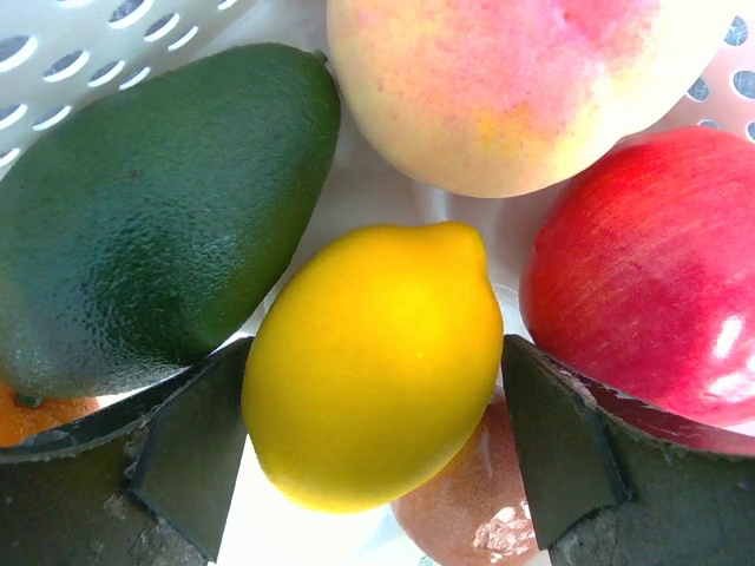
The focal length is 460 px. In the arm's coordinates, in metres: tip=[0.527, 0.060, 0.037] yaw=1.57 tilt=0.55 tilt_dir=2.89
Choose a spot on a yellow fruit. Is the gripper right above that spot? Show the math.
Yellow fruit: pixel (373, 364)
Spot straight below the gripper: (377, 341)
Gap right in the picture ≈ -0.007 m
Gap up in the picture ≈ 0.016 m, ignoring height (the point only appears below the landing spot because of the viewpoint)
Picture right, in the arm's axes = (cos(yaw), sin(yaw)) = (cos(1.57), sin(1.57)) = (0.001, 1.000)
Picture up, in the arm's axes = (-sin(yaw), cos(yaw)) = (-1.000, 0.001)
Move = gap right * picture right + gap up * picture up = -0.007 * (0.001, 1.000) + 0.016 * (-1.000, 0.001) = (-0.016, -0.007) m
New position = tip + move = (0.527, 0.060) + (-0.016, -0.007) = (0.511, 0.053) m
Length of the move = sqrt((-0.016)^2 + (-0.007)^2) = 0.017 m
Lined up (within 0.02 m)? 0.017 < 0.02, so yes
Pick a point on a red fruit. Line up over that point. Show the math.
Red fruit: pixel (638, 289)
Spot straight below the gripper: (377, 341)
Gap right in the picture ≈ 0.053 m
Gap up in the picture ≈ 0.031 m
Picture right, in the arm's axes = (cos(yaw), sin(yaw)) = (cos(1.57), sin(1.57)) = (0.001, 1.000)
Picture up, in the arm's axes = (-sin(yaw), cos(yaw)) = (-1.000, 0.001)
Move = gap right * picture right + gap up * picture up = 0.053 * (0.001, 1.000) + 0.031 * (-1.000, 0.001) = (-0.031, 0.053) m
New position = tip + move = (0.527, 0.060) + (-0.031, 0.053) = (0.496, 0.113) m
Length of the move = sqrt((-0.031)^2 + 0.053^2) = 0.061 m
Already lined up (within 0.02 m)? 0.061 >= 0.02, so no
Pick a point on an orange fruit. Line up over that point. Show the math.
Orange fruit: pixel (21, 421)
Spot straight below the gripper: (377, 341)
Gap right in the picture ≈ -0.090 m
Gap up in the picture ≈ 0.001 m
Picture right, in the arm's axes = (cos(yaw), sin(yaw)) = (cos(1.57), sin(1.57)) = (0.001, 1.000)
Picture up, in the arm's axes = (-sin(yaw), cos(yaw)) = (-1.000, 0.001)
Move = gap right * picture right + gap up * picture up = -0.090 * (0.001, 1.000) + 0.001 * (-1.000, 0.001) = (-0.001, -0.090) m
New position = tip + move = (0.527, 0.060) + (-0.001, -0.090) = (0.526, -0.030) m
Length of the move = sqrt((-0.001)^2 + (-0.090)^2) = 0.090 m
Already lined up (within 0.02 m)? 0.090 >= 0.02, so no
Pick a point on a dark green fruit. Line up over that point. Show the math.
Dark green fruit: pixel (156, 215)
Spot straight below the gripper: (377, 341)
Gap right in the picture ≈ -0.048 m
Gap up in the picture ≈ 0.051 m
Picture right, in the arm's axes = (cos(yaw), sin(yaw)) = (cos(1.57), sin(1.57)) = (0.001, 1.000)
Picture up, in the arm's axes = (-sin(yaw), cos(yaw)) = (-1.000, 0.001)
Move = gap right * picture right + gap up * picture up = -0.048 * (0.001, 1.000) + 0.051 * (-1.000, 0.001) = (-0.051, -0.048) m
New position = tip + move = (0.527, 0.060) + (-0.051, -0.048) = (0.476, 0.012) m
Length of the move = sqrt((-0.051)^2 + (-0.048)^2) = 0.070 m
Already lined up (within 0.02 m)? 0.070 >= 0.02, so no
